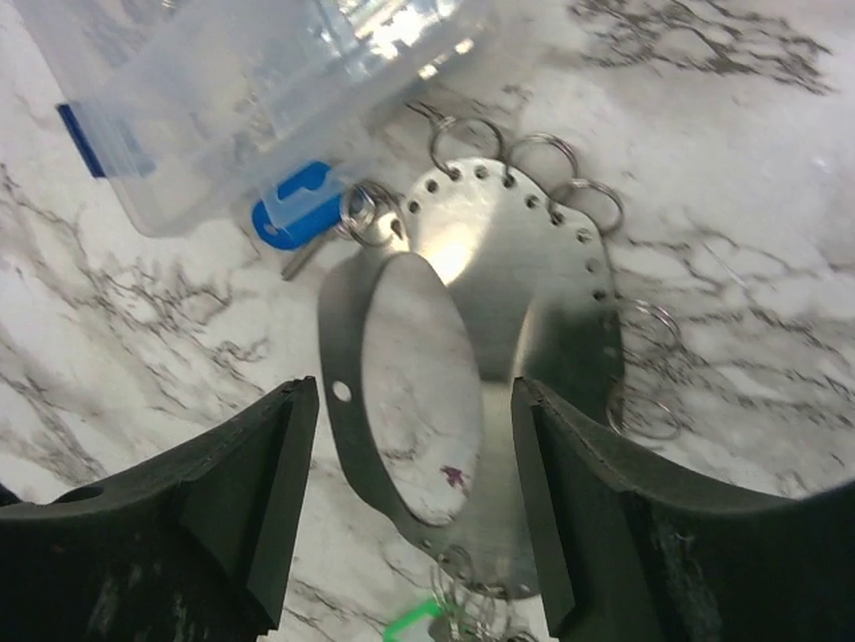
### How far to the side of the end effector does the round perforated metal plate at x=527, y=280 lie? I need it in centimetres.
right by 3.8

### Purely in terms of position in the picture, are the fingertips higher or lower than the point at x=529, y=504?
higher

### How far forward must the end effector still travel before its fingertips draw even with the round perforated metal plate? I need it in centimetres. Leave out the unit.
4.4

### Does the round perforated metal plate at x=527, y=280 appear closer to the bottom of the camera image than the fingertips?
no

